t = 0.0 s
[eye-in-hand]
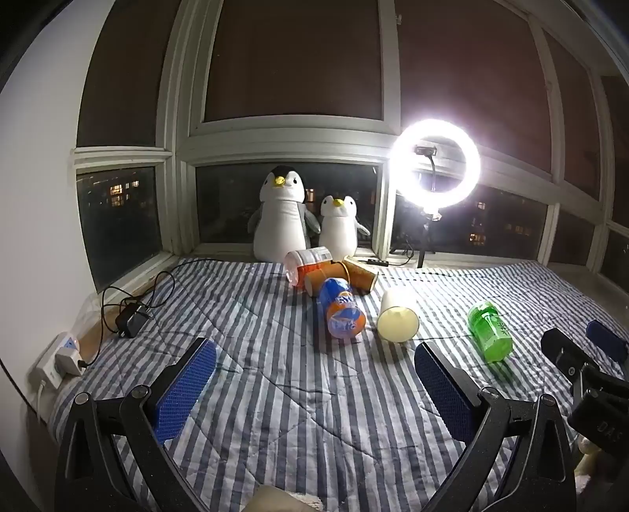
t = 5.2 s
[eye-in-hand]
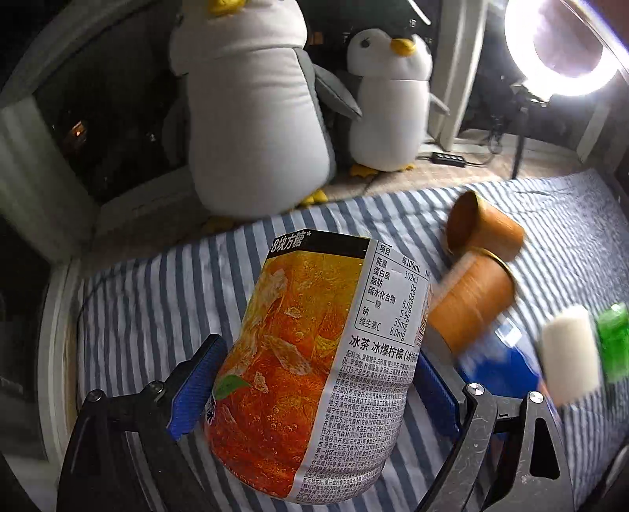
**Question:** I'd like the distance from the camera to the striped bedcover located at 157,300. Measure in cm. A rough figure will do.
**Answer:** 21 cm

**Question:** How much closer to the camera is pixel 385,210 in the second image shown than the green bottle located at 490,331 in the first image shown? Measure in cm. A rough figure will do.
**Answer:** 7 cm

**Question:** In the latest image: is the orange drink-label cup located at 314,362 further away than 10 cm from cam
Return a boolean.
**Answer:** False

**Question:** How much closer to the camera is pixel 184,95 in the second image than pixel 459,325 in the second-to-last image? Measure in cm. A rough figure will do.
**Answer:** 27 cm

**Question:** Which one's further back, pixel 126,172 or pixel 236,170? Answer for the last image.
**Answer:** Pixel 126,172

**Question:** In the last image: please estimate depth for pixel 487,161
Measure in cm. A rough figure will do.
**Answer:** 33 cm

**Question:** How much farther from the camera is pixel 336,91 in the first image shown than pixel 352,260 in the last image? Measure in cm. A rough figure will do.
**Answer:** 51 cm

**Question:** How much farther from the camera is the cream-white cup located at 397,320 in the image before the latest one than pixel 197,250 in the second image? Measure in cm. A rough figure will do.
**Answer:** 14 cm

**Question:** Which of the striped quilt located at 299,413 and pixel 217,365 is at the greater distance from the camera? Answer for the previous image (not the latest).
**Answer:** Pixel 217,365

